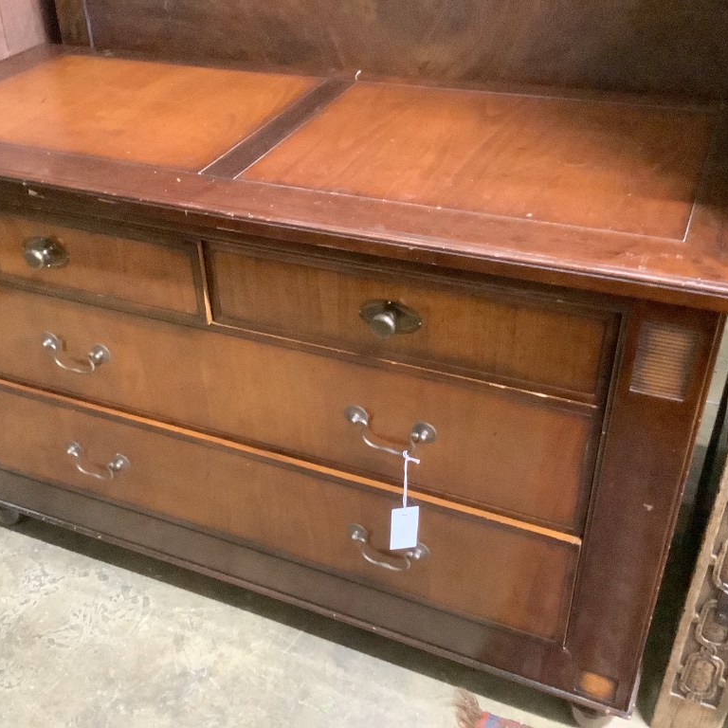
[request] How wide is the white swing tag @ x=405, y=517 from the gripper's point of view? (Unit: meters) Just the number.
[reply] 0.04
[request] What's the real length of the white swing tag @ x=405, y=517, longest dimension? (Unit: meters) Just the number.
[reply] 0.13
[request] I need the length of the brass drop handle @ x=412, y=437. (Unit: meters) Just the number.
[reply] 0.12
